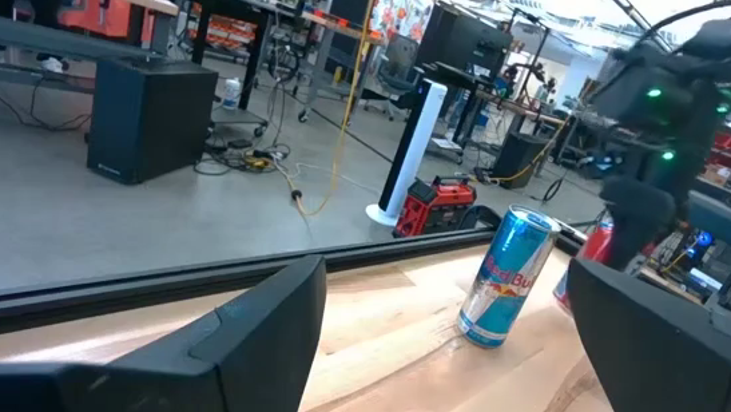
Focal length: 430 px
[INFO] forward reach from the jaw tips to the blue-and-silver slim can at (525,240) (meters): 0.249
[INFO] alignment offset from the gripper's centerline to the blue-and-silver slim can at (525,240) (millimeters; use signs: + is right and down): 92, 107
